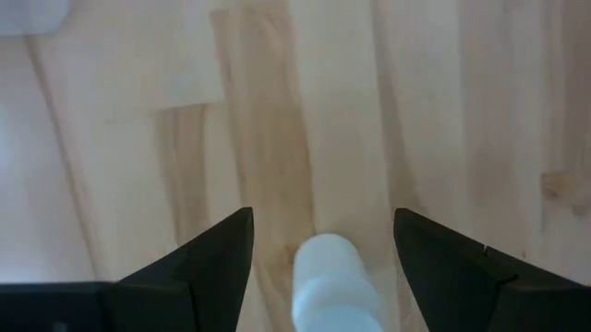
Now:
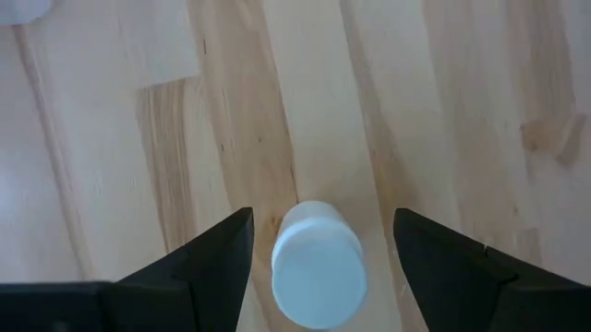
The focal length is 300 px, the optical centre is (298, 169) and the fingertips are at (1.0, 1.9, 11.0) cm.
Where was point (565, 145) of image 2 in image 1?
[585, 196]
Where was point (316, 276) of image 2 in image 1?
out of view
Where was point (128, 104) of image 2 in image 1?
[146, 125]
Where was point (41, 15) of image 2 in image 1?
[56, 24]
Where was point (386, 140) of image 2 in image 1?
[407, 181]
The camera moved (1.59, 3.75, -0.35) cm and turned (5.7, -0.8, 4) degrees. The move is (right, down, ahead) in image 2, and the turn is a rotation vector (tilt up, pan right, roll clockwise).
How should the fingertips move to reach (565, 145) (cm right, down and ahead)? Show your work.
In image 1: (585, 196)
Lens distortion: small
Without the rotation = (585, 196) rotated by (-5.7, 0.8, -4) degrees = (599, 206)
Disparity in y = 206 - 145 = 61 px
Pixels from centre = 206 - 169 = 37 px
Depth = (focal length × move down - pixels from centre × move ahead) / disparity = (300 × 3.75 - 37 × (-0.35)) / 61 = (1125 - (-12.95)) / 61 = 1137.95 / 61 = 18.7 cm
Right of the camera ≈ 16.9 cm
Down from the camera ≈ -1.5 cm
From the fingertips = (right, down, depth) - fingertips = (16.9, -1.5, 18.7) - (1.0, 1.9, 11.0) = (15.9, -3.4, 7.7) cm
Between the fingers? no
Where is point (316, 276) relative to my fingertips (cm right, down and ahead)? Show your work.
In image 1: out of view, so can't triangulate
Estimated depth ≈ 11.8 cm
Right of the camera = (x - centre x) × depth / focal length = (316 - 298) × 11.8 / 300 = 0.7 cm
Down from the camera = (y - centre y) × depth / focal length = (276 - 169) × 11.8 / 300 = 4.2 cm
From the fingertips = (right, down, depth) - fingertips = (0.7, 4.2, 11.8) - (1.0, 1.9, 11.0) = (-0.3, 2.3, 0.8) cm
Between the fingers? no
